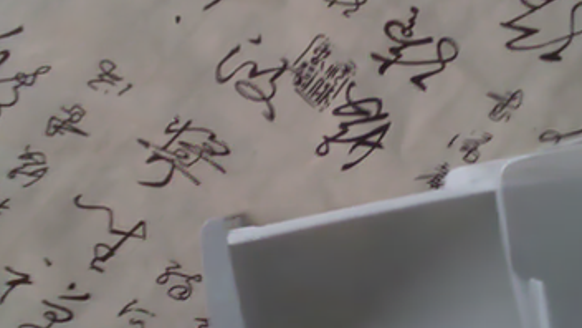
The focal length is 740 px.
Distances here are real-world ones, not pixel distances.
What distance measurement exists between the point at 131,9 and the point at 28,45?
54 mm

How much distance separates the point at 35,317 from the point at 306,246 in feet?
0.460

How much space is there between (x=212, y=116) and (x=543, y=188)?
18.5 cm

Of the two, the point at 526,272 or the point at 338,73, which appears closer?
the point at 526,272

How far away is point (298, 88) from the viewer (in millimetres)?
386

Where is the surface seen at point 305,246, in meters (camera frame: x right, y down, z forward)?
(0.007, 0.040, 0.360)

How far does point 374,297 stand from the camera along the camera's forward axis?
362 mm

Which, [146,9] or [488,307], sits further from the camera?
[146,9]

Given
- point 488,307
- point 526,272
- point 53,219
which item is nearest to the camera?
point 526,272

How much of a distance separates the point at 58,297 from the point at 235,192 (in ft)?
0.334

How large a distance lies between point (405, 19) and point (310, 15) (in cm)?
5.0

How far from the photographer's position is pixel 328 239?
35.8 centimetres

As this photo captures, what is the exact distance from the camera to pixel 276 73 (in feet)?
1.271

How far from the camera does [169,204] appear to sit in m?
0.381

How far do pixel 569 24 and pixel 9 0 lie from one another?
287mm

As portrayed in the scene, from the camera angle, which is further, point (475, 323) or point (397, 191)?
point (397, 191)

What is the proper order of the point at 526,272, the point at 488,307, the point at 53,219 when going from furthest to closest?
the point at 53,219, the point at 488,307, the point at 526,272

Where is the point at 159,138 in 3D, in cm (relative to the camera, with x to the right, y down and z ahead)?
(-6.6, -1.3, 38.3)

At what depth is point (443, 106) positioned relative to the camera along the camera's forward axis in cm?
38.8

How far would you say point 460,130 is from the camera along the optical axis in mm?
387

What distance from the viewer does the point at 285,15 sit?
0.389m

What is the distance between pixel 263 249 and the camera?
0.363 m

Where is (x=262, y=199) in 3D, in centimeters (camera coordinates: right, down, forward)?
(-1.5, 1.8, 38.2)
